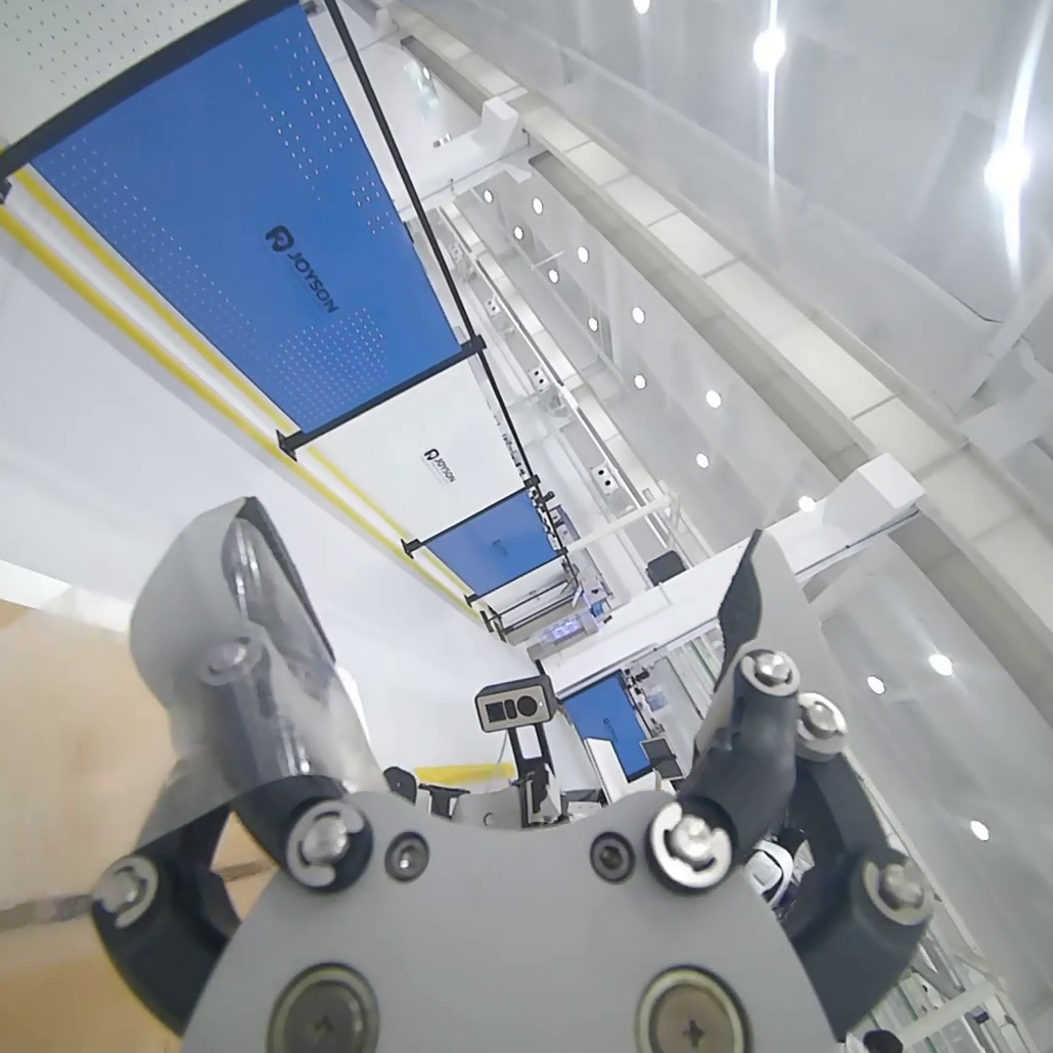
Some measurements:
<question>Could you tell me the width of the blue partition panel at (184,198)? Measure in m.</question>
<answer>0.94 m.</answer>
<question>Which is closer: the blue partition panel at (184,198), the white panel at (419,433)?</question>
<answer>The blue partition panel.</answer>
<question>Tell me how long the blue partition panel at (184,198) is, end to end. Measure in m.</question>
<answer>1.40 m.</answer>
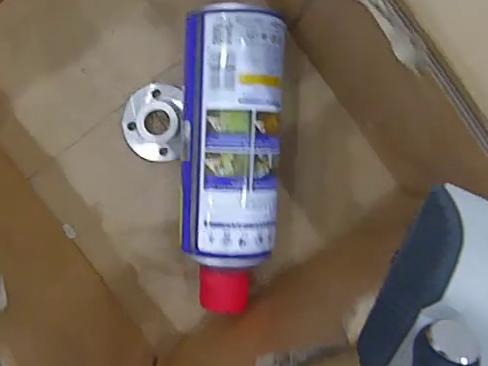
<question>Could you tell me the width of the spray can? Measure in m.</question>
<answer>0.06 m.</answer>
<question>Tell me how long the spray can is, end to end. Measure in m.</question>
<answer>0.20 m.</answer>
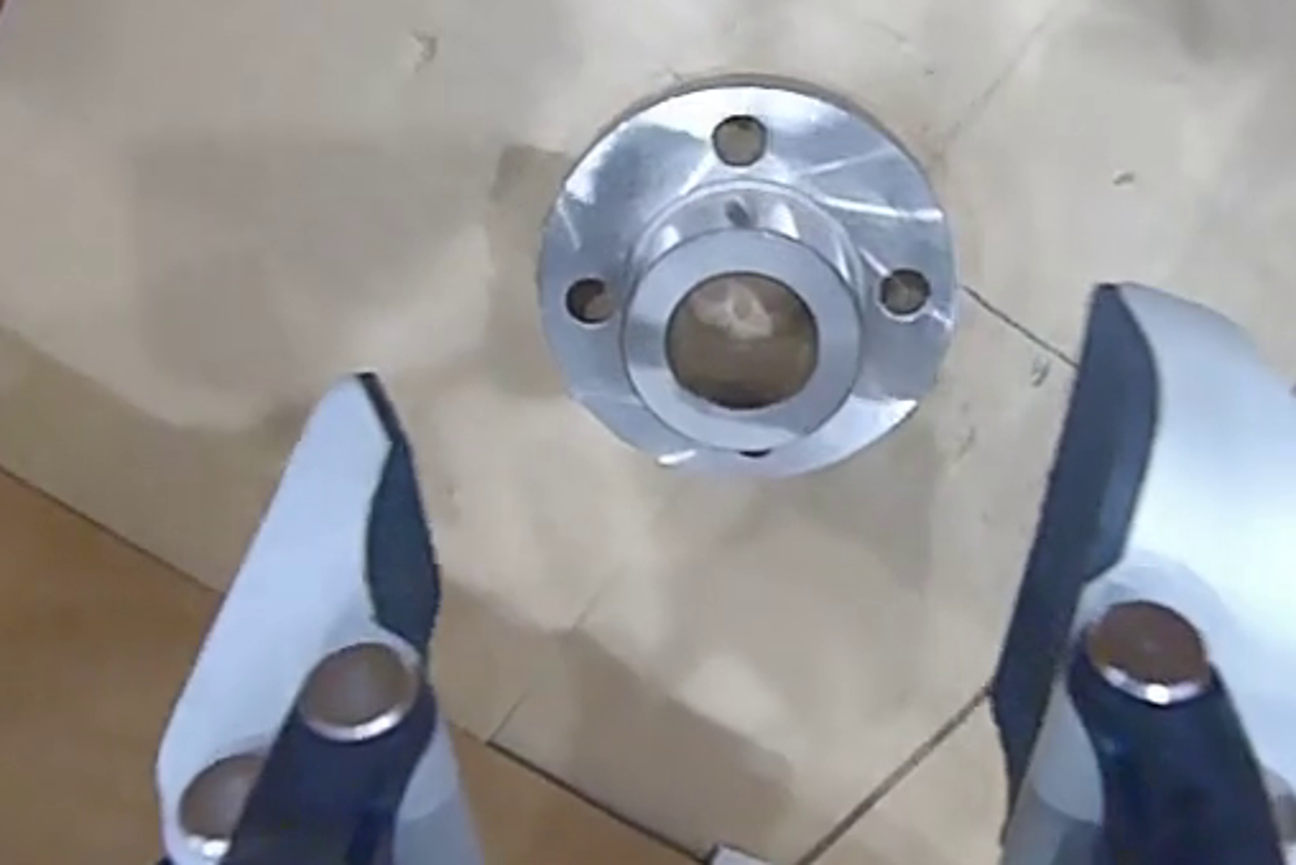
<question>Could you tell me the width of the round metal flange? Measure in m.</question>
<answer>0.06 m.</answer>
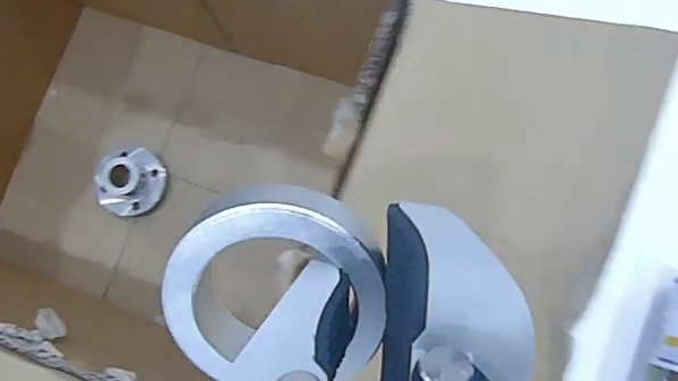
<question>Could you tell me the width of the hub? Measure in m.</question>
<answer>0.06 m.</answer>
